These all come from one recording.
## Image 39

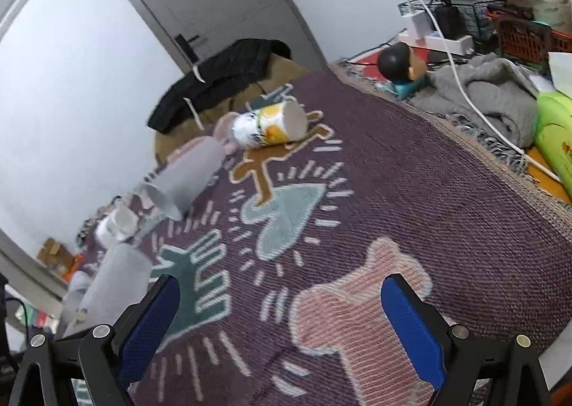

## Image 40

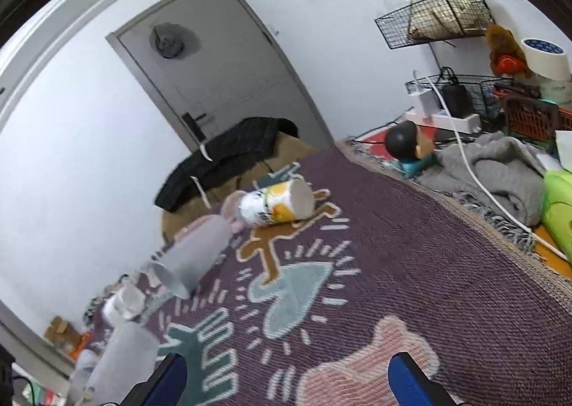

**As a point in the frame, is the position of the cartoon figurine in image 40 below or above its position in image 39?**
Below

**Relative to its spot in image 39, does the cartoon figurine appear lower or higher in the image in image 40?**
Lower

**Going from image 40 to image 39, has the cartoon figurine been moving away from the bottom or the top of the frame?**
The bottom

